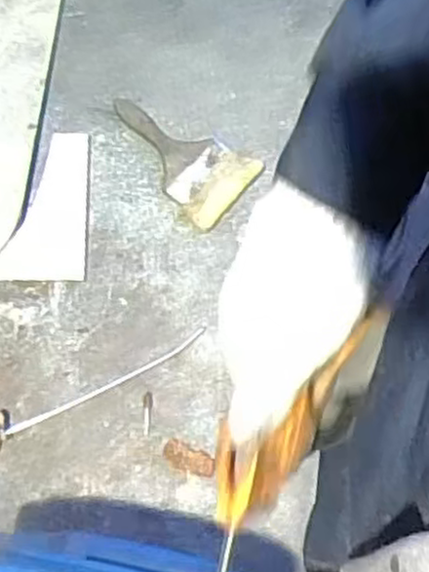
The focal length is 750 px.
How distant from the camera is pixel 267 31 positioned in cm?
92.6

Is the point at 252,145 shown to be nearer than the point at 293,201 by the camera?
No

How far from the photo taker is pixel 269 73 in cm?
91.2

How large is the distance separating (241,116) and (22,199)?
27.8cm

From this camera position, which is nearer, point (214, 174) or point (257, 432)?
point (257, 432)

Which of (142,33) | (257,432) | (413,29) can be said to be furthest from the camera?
(142,33)

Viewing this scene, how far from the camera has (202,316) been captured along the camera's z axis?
2.855 ft

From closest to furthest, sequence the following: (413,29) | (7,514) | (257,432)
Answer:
1. (413,29)
2. (257,432)
3. (7,514)

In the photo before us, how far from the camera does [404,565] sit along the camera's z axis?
8.32 inches

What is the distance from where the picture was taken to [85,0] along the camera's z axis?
3.110 ft

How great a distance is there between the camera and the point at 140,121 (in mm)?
920

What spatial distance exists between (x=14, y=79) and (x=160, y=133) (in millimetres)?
195

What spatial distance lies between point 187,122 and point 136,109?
6.6 cm

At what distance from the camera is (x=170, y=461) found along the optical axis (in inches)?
32.57

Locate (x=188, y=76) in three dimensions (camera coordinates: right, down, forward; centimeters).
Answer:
(-3.2, -26.0, 92.1)

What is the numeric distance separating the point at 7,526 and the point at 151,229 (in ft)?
1.176

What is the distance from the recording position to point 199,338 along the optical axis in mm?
863

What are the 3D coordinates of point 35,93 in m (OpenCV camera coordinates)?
(-0.220, -0.238, 0.923)

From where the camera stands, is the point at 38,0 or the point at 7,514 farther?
the point at 38,0

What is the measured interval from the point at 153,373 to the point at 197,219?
0.185m

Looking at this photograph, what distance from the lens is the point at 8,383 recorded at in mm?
862

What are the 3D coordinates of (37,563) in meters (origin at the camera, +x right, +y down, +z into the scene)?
(-0.140, 0.220, 0.624)

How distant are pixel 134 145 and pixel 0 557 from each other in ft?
1.604
